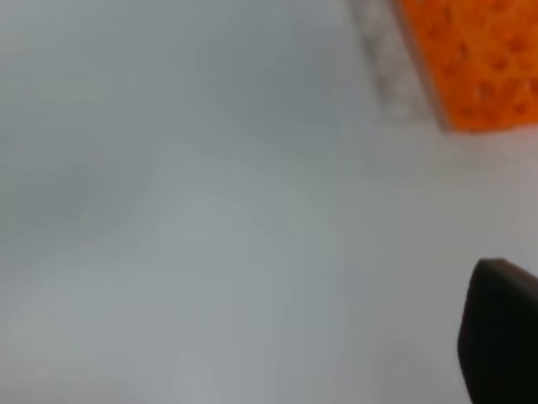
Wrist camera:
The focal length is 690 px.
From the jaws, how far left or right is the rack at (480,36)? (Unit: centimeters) Estimate: 18.0 cm to the right.
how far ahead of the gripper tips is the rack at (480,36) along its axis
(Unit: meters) 0.314 m along the approach axis.
